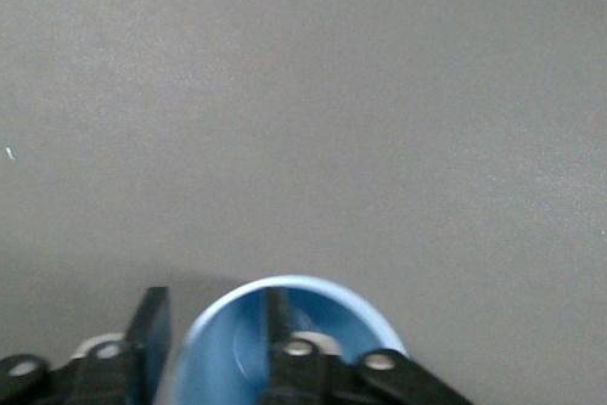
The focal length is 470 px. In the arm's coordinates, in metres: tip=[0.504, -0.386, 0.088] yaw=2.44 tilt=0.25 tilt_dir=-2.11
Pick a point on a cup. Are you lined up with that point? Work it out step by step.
Cup: pixel (231, 383)
Going straight down, the gripper lands at: (225, 315)
Offset right in the picture ~ 0.003 m
Offset up in the picture ~ -0.026 m
Picture right, in the arm's axes = (cos(yaw), sin(yaw)) = (cos(2.44), sin(2.44)) = (-0.764, 0.645)
Picture up, in the arm's axes = (-sin(yaw), cos(yaw)) = (-0.645, -0.764)
Move = offset right * picture right + offset up * picture up = 0.003 * (-0.764, 0.645) + (-0.026) * (-0.645, -0.764) = (0.014, 0.022) m
Target = tip + move = (0.504, -0.386) + (0.014, 0.022) = (0.518, -0.364) m
Distance to move = sqrt(0.014**2 + 0.022**2) = 0.026 m
Lined up (within 0.02 m)? 0.026 >= 0.02, so no
